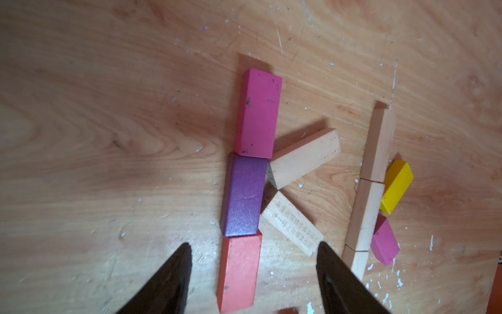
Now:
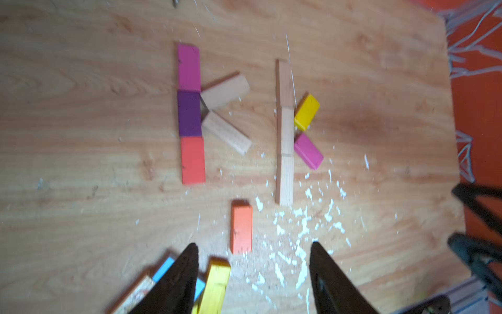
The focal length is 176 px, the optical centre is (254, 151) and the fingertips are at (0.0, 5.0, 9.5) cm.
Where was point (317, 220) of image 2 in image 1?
out of view
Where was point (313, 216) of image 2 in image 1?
out of view
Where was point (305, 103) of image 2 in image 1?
[399, 176]
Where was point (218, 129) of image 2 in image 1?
[283, 221]
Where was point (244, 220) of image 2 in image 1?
out of view
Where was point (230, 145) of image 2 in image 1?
[296, 243]
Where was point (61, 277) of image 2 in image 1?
out of view
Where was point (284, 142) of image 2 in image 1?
[363, 233]
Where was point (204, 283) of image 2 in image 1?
out of view
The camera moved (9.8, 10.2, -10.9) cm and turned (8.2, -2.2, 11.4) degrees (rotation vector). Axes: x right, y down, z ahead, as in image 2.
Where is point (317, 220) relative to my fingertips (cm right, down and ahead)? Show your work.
In image 1: out of view, so can't triangulate
Estimated depth ≈ 31.7 cm
Right of the camera ≈ 11.4 cm
Down from the camera ≈ 11.6 cm
Offset = (right, down, depth) − fingertips = (11.4, 11.6, 31.7) − (0.0, 5.0, 9.5) = (11.4, 6.6, 22.2) cm
Would the fingertips close on that exact spot? no
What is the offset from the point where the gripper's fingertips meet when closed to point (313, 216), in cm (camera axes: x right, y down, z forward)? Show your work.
In image 1: out of view, so can't triangulate
Estimated depth ≈ 31.5 cm
Right of the camera ≈ 10.6 cm
Down from the camera ≈ 10.9 cm
Offset = (right, down, depth) − fingertips = (10.6, 10.9, 31.5) − (0.0, 5.0, 9.5) = (10.6, 5.9, 22.0) cm
Would the fingertips close on that exact spot? no
